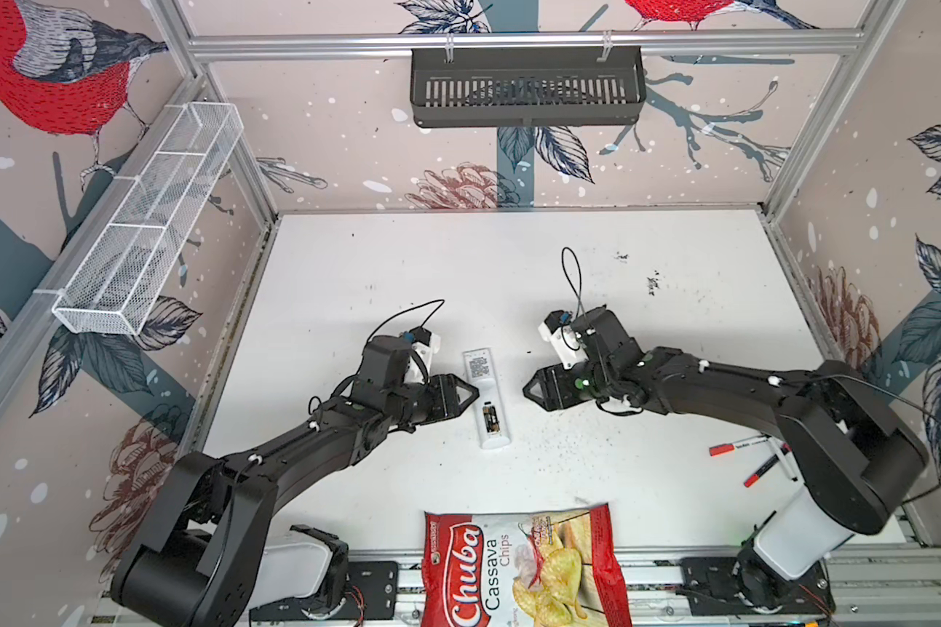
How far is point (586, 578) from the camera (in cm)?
73.3
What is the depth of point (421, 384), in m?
0.80
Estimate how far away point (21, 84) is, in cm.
65.7
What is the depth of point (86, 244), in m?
0.71
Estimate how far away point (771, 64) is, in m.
1.03
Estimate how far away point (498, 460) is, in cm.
87.4
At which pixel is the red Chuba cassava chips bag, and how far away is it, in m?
(498, 580), 0.713 m
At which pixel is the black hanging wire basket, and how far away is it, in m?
(450, 92), 0.970 m
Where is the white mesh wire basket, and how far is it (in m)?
(113, 289), 0.720 m
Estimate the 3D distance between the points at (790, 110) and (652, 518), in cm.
83.4
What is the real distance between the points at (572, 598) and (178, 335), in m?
0.79
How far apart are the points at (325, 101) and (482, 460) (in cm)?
76.7
